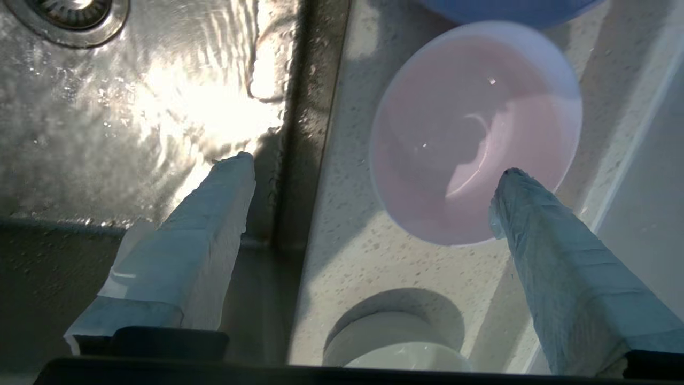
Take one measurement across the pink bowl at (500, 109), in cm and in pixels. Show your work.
Real size ≈ 11.9 cm
Opposite edges: (380, 202), (566, 58)
Size in pixels = √((566 − 380)² + (202 − 58)²) = 235 px
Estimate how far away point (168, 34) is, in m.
0.37
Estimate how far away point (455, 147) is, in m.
0.23
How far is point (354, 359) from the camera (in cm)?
22.8
